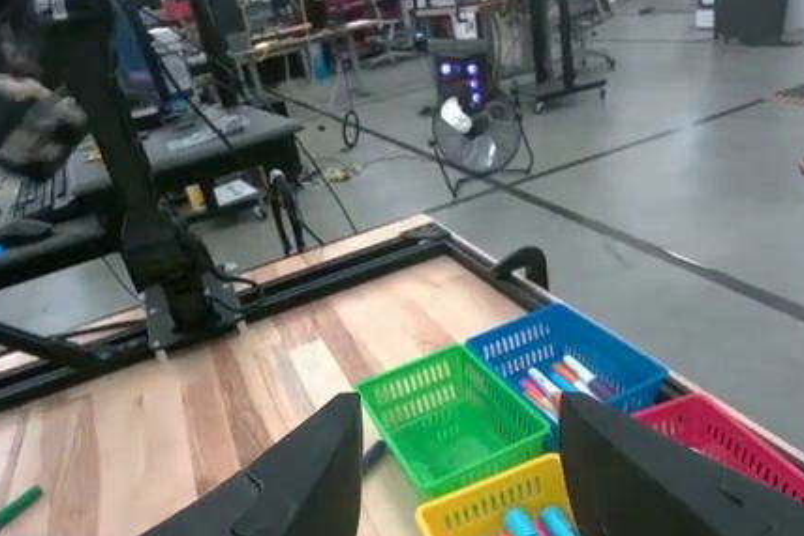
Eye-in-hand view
**Question:** The blue marker located at 519,523: left or right of the hand? Tell me briefly.
**Answer:** The blue marker located at 519,523? right.

**Question:** would 20 centimeters of forward travel leave the gripper short of the blue marker located at 519,523
(Y/N)
**Answer:** Y

**Question:** What's the image-vertical offset of the blue marker located at 519,523 from the gripper's line in the wrist camera? Answer in cm. Answer in a sentence.
**Answer:** Jog 22.9 centimeters down.

